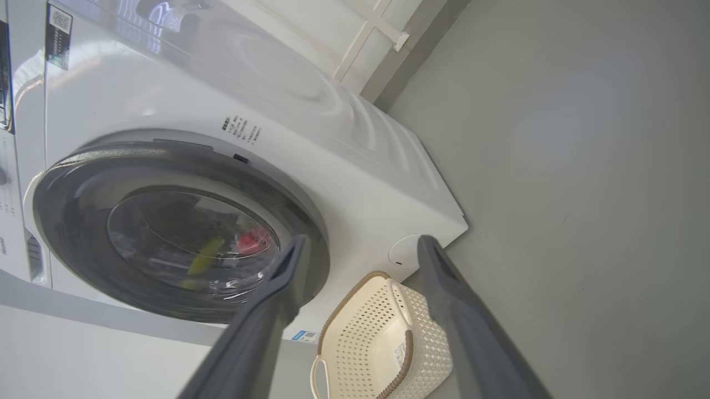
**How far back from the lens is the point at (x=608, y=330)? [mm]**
Depth: 307 mm.

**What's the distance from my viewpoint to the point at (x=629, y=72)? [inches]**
I'd estimate 15.4 in.

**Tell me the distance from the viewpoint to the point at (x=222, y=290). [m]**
Roughly 0.566 m.

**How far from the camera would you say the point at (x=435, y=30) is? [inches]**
Estimated at 34.8 in.

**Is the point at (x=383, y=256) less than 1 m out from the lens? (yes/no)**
Yes

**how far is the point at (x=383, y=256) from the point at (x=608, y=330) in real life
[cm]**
Just about 33.8 cm.

